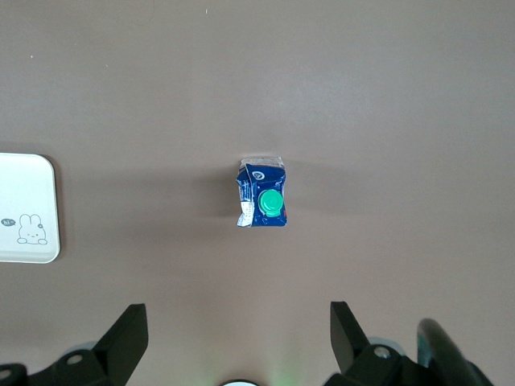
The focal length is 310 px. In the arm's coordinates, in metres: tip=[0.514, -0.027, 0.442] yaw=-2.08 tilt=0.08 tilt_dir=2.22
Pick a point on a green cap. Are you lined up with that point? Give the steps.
Green cap: pixel (270, 199)
Where the gripper would land: (254, 206)
Offset right in the picture ≈ 0.021 m
Offset up in the picture ≈ 0.009 m
Picture right, in the arm's axes = (cos(yaw), sin(yaw)) = (cos(-2.08), sin(-2.08)) = (-0.487, -0.873)
Picture up, in the arm's axes = (-sin(yaw), cos(yaw)) = (0.873, -0.487)
Move = offset right · picture right + offset up · picture up = 0.021 · (-0.487, -0.873) + 0.009 · (0.873, -0.487) = (-0.002, -0.023) m
Target = tip + move = (0.514, -0.027) + (-0.002, -0.023) = (0.512, -0.050) m
Length of the move = √((-0.002)² + (-0.023)²) = 0.023 m
Lined up (within 0.02 m)? 0.023 ≥ 0.02, so no
